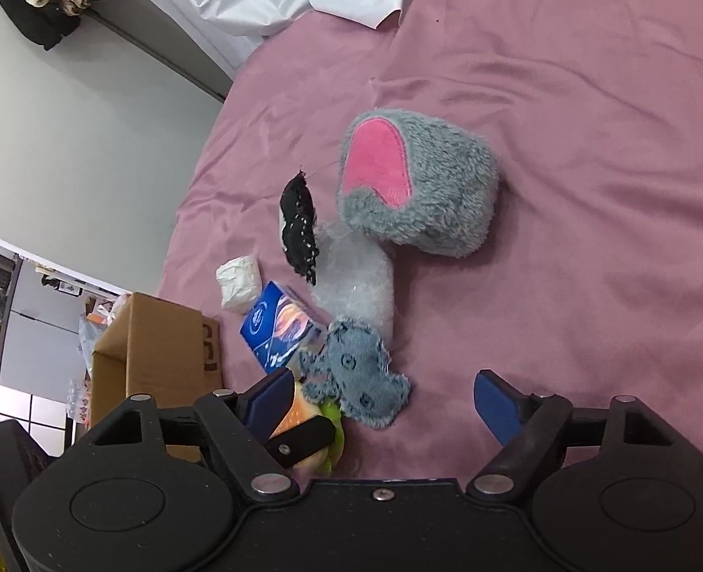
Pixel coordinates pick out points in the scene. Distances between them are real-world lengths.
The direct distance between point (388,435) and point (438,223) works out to 11.6 centimetres.
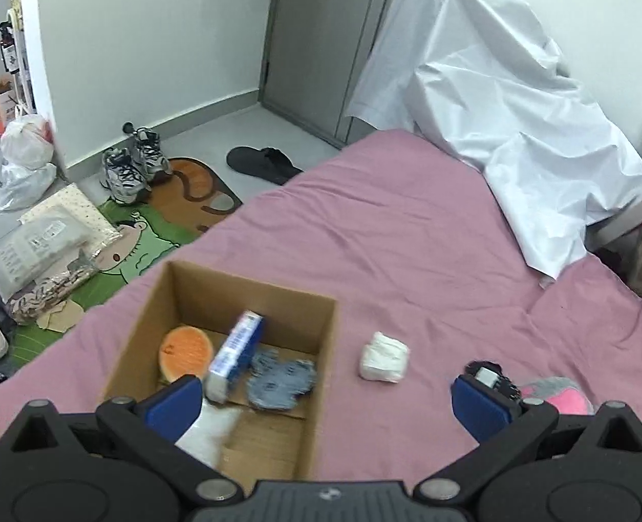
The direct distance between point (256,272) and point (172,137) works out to 117.9 centimetres.
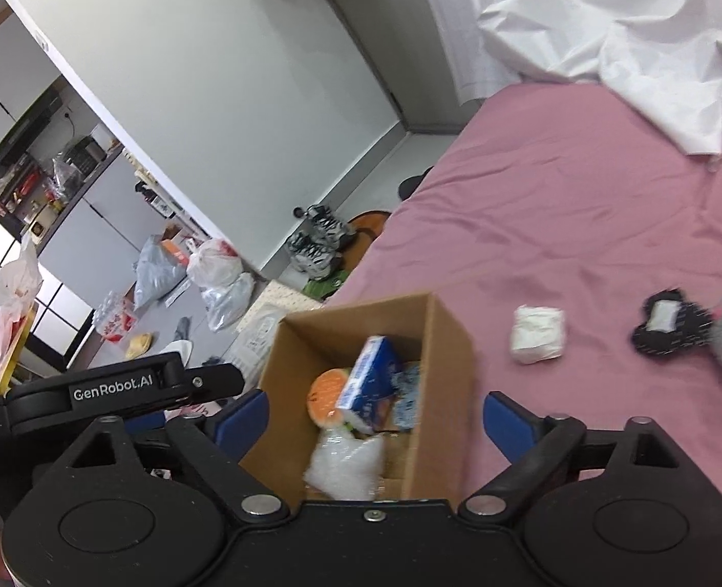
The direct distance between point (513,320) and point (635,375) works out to 12.0 centimetres.
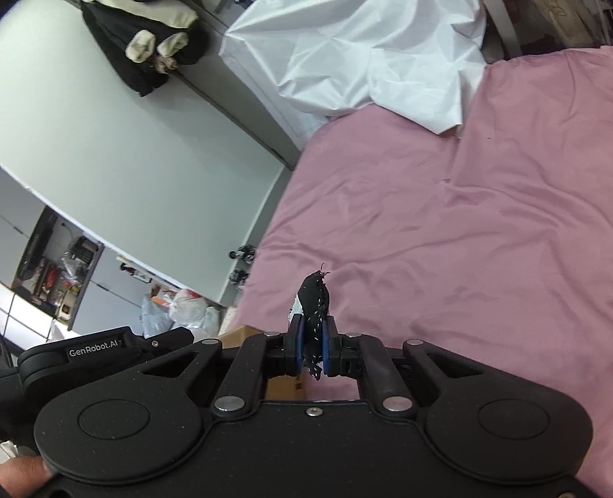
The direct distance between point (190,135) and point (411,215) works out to 135.9 centimetres.
